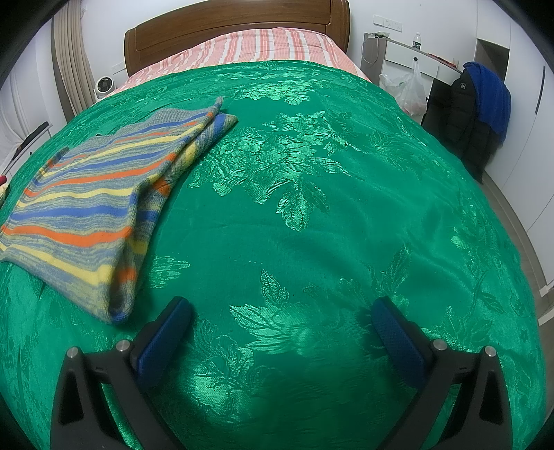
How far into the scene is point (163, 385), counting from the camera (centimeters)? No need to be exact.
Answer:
About 7 cm.
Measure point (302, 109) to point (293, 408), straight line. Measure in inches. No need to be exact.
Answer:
12 in
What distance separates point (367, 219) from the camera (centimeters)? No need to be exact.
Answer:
About 13 cm from the camera.
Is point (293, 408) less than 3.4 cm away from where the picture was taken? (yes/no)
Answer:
no
